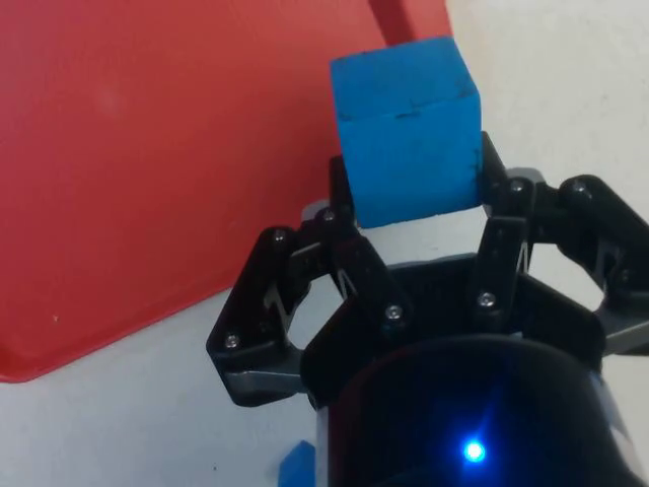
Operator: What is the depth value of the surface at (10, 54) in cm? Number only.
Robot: 36.7
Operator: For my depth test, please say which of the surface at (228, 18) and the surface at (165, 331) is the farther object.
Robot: surface at (165, 331)
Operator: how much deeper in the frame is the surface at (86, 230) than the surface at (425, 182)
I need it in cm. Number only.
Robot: 20.6
